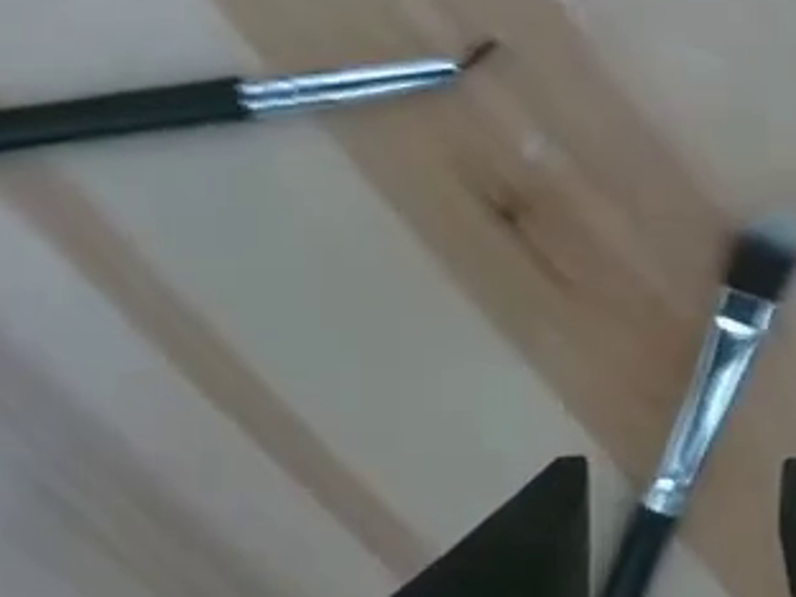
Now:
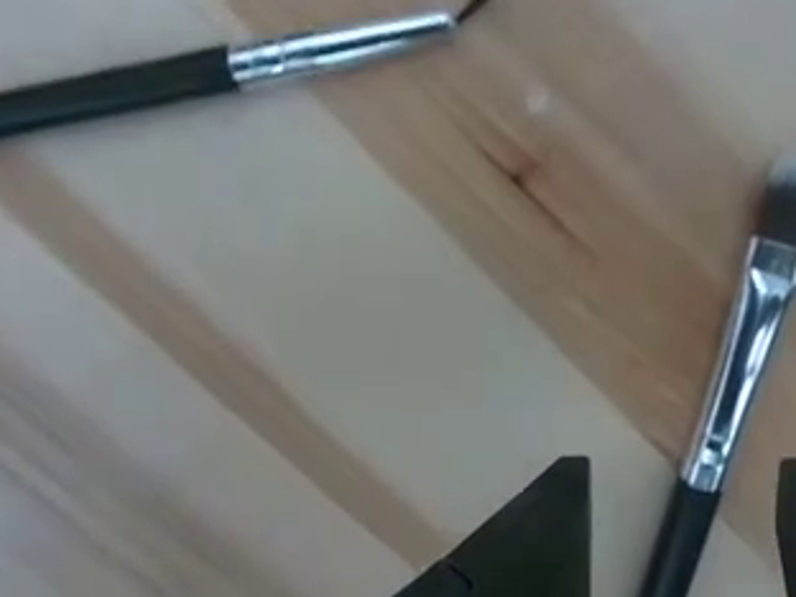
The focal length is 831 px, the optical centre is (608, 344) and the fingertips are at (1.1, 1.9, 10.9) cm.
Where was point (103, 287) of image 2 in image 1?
[111, 290]
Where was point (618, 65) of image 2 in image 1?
[609, 118]
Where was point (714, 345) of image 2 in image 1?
[682, 380]
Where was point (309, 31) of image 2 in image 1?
[321, 70]
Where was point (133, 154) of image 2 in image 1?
[147, 170]
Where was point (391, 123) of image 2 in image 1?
[393, 158]
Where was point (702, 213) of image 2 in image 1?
[678, 257]
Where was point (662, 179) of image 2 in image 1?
[642, 225]
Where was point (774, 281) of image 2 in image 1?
[743, 329]
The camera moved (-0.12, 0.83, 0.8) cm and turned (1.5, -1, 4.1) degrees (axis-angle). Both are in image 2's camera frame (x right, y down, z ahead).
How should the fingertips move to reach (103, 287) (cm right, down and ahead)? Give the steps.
Same point in image 1: (111, 290)
Lens distortion: small
Corrected for the turn = (111, 290) rotated by (-1.5, 1, -4.1) degrees = (129, 347)
Shift in y = 347 - 287 = 60 px
Pixels from centre = 347 - 344 = 3 px
Depth = (focal length × move down - pixels from centre × move ahead) / shift = (831 × 0.83 - 3 × 0.8) / 60 = (689.73 - 2.4) / 60 = 687.33 / 60 = 11.5 cm
Right of the camera = (x - centre x) × depth / focal length = (103 - 608) × 11.5 / 831 = -7.0 cm
Down from the camera = (y - centre y) × depth / focal length = (287 - 344) × 11.5 / 831 = -0.8 cm
Offset = (right, down, depth) - fingertips = (-7.0, -0.8, 11.5) - (1.1, 1.9, 10.9) = (-8.1, -2.7, 0.6) cm
Would the fingertips close on that exact spot? no
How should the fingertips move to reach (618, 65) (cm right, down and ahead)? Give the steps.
Same point in image 1: (609, 118)
Lens distortion: small
Corrected for the turn = (609, 118) rotated by (-1.5, 1, -4.1) degrees = (608, 141)
Shift in y = 141 - 65 = 76 px
Pixels from centre = 141 - 344 = -203 px
Depth = (focal length × move down - pixels from centre × move ahead) / shift = (831 × 0.83 - (-203) × 0.8) / 76 = (689.73 - (-162.4)) / 76 = 852.13 / 76 = 11.2 cm
Right of the camera = (x - centre x) × depth / focal length = (618 - 608) × 11.2 / 831 = 0.1 cm
Down from the camera = (y - centre y) × depth / focal length = (65 - 344) × 11.2 / 831 = -3.8 cm
Offset = (right, down, depth) - fingertips = (0.1, -3.8, 11.2) - (1.1, 1.9, 10.9) = (-1.0, -5.7, 0.3) cm
Would the fingertips close on that exact spot? no
